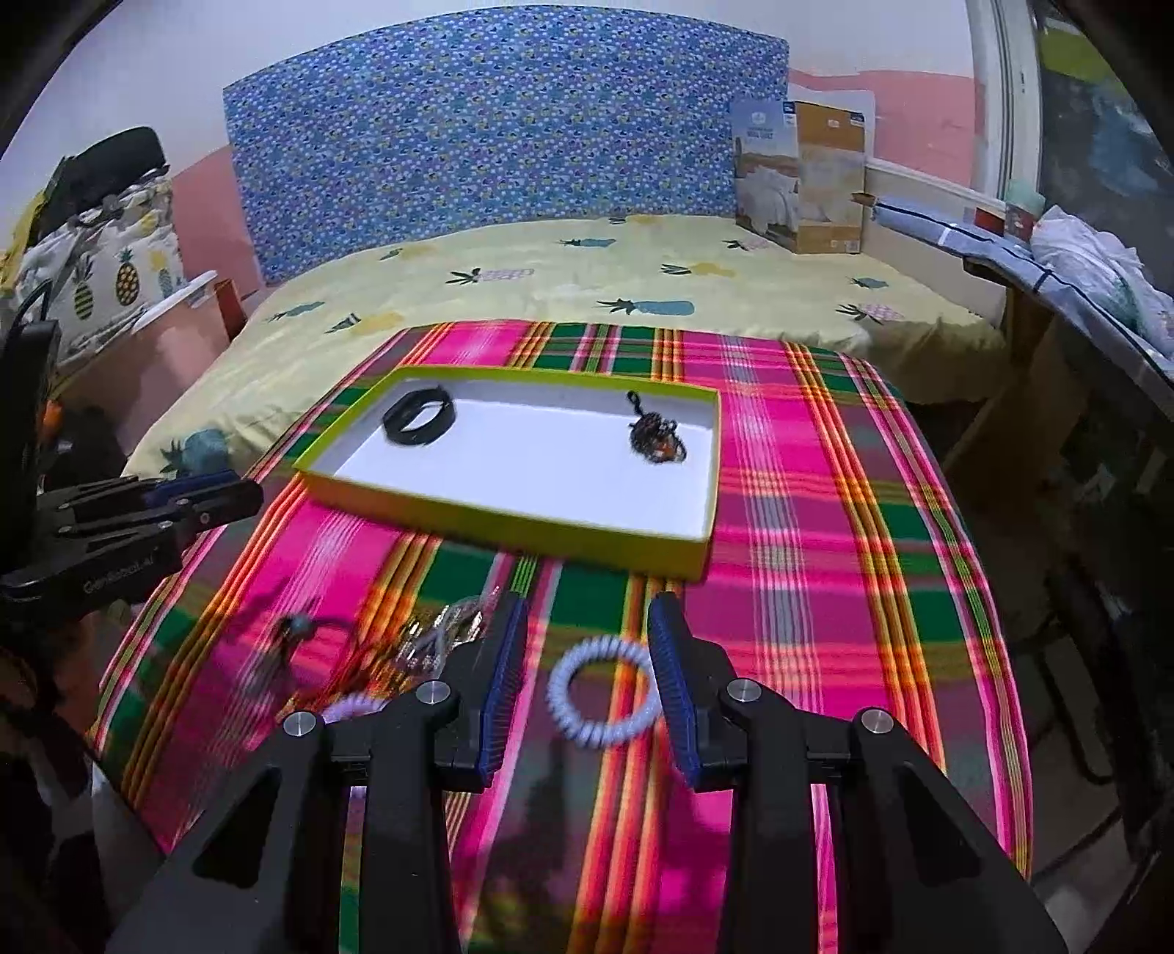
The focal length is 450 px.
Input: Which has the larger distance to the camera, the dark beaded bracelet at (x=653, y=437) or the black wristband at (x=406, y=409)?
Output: the black wristband
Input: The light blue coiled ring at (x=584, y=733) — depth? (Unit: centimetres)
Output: ~17.5 cm
